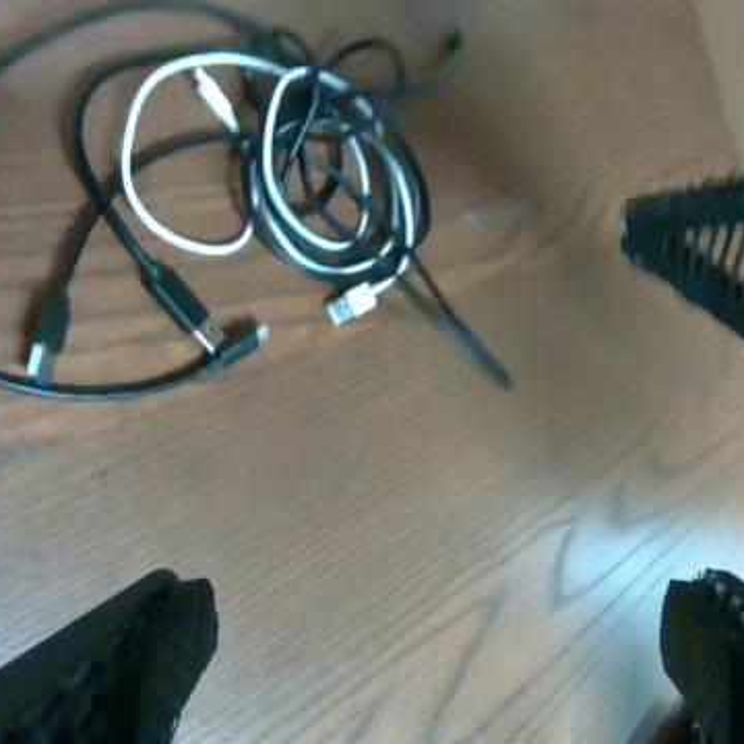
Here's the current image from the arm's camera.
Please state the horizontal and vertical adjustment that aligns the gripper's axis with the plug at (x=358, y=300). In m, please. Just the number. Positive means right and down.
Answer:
[-0.045, 0.053]
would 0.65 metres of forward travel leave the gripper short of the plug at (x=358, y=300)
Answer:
No.
